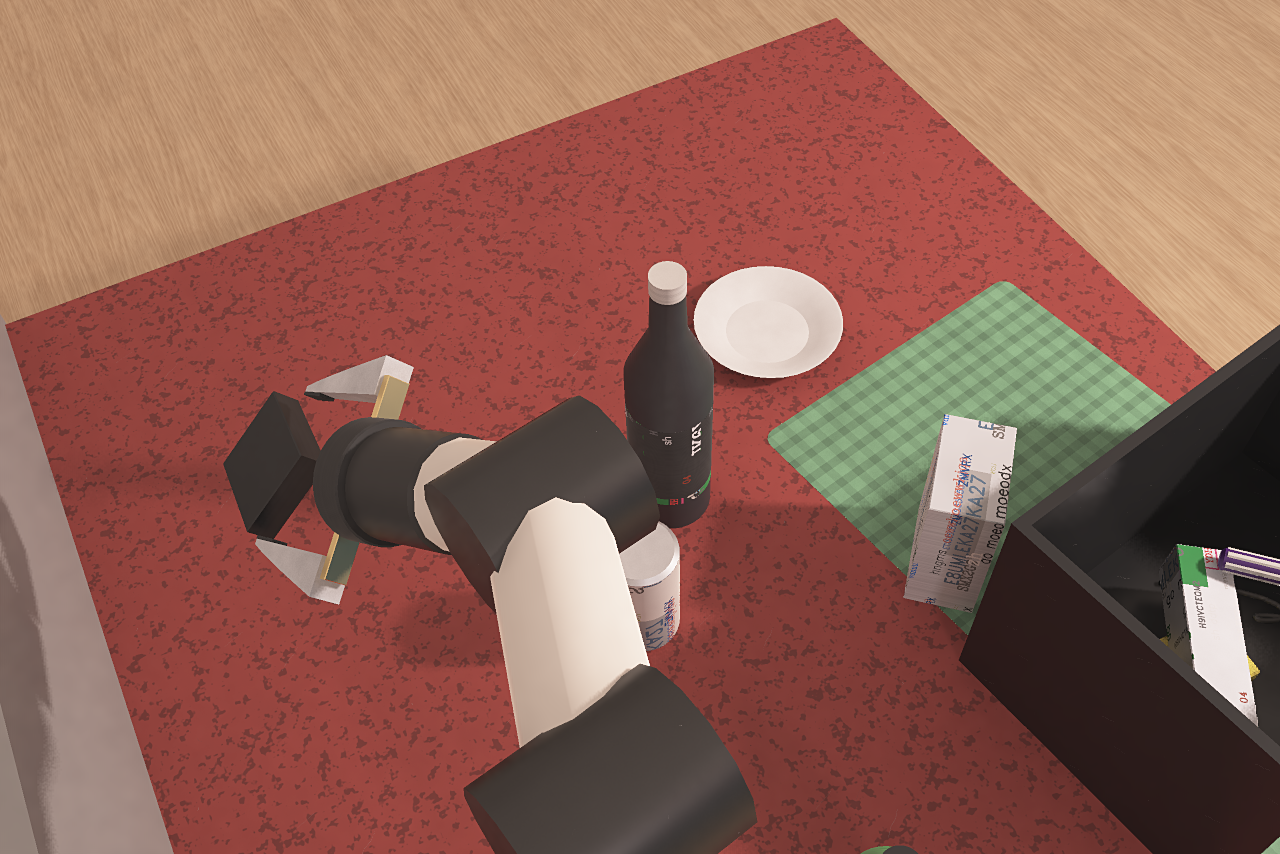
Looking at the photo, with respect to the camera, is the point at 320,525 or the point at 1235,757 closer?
the point at 1235,757

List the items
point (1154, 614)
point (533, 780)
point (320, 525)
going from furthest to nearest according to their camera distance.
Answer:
point (320, 525)
point (1154, 614)
point (533, 780)

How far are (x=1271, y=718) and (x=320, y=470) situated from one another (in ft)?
2.651

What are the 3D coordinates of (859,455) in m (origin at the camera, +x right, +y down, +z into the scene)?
(0.213, 0.028, 1.232)

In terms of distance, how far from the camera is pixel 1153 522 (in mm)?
1175

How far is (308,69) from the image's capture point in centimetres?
267.6

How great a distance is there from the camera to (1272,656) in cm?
109.1

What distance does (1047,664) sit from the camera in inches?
38.66

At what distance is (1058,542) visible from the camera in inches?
39.57

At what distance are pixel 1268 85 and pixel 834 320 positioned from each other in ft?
5.717

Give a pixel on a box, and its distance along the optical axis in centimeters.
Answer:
(961,512), 101.7 centimeters

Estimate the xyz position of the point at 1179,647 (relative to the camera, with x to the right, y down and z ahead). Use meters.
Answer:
(0.442, 0.181, 1.041)

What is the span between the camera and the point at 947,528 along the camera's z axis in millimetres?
1034

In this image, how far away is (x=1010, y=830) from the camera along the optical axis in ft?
3.313

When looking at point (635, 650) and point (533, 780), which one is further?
point (635, 650)

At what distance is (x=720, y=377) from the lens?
1295 mm

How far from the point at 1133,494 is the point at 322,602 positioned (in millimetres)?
712

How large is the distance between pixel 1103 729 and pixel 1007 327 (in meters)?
0.493
